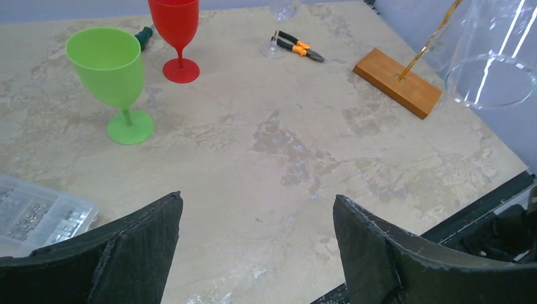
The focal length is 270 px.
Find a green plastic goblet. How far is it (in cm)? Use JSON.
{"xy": [101, 47], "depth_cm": 37.1}
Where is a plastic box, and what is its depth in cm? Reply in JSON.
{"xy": [45, 215], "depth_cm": 34.2}
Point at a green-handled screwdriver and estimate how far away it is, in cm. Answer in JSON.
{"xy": [144, 35], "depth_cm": 57.7}
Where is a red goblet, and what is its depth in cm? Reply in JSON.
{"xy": [174, 12], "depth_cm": 42.6}
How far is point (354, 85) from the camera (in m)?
0.669
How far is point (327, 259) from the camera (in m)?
0.426
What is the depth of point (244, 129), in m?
0.526
